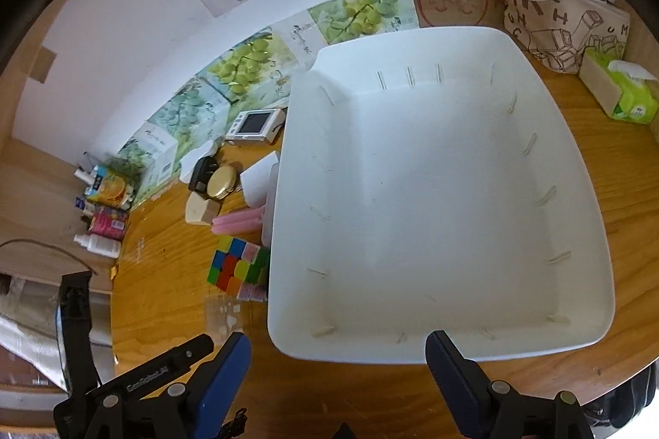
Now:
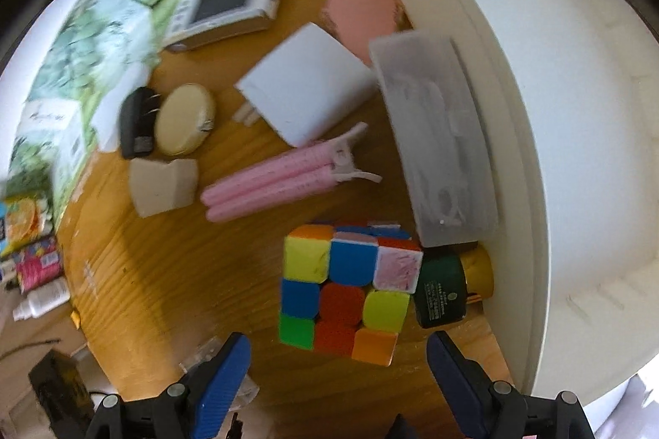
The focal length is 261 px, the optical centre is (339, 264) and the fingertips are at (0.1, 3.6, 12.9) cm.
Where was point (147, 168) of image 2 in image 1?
[196, 199]
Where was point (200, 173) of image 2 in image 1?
[219, 210]
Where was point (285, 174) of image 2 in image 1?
[242, 218]
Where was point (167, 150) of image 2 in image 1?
[209, 194]
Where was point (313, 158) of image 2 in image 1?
[253, 213]
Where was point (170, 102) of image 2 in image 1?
[218, 171]
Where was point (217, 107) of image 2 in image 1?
[235, 181]
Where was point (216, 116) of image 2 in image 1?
[234, 185]
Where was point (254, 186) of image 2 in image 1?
[231, 219]
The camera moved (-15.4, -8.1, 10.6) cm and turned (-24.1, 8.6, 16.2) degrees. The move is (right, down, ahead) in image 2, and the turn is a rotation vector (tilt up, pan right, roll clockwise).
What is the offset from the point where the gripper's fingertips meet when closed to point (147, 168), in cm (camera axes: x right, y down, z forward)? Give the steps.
Same point in image 1: (196, 199)
Lens distortion: too large to triangulate
Depth by eye: about 13.6 cm
Right of the camera: about -13.4 cm
Down from the camera: about -6.7 cm
Offset = (right, down, depth) - fingertips = (-13.4, -6.7, 13.6) - (0.1, 3.6, 12.9) = (-13.5, -10.3, 0.7) cm
Would the fingertips close on that exact spot? no
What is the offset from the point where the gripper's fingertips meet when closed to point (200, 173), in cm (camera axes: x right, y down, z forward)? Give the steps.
Same point in image 1: (219, 210)
Lens distortion: too large to triangulate
Depth by eye: about 15.7 cm
Right of the camera: about -9.8 cm
Down from the camera: about -6.4 cm
Offset = (right, down, depth) - fingertips = (-9.8, -6.4, 15.7) - (0.1, 3.6, 12.9) = (-9.9, -10.0, 2.8) cm
Would the fingertips close on that exact spot? no
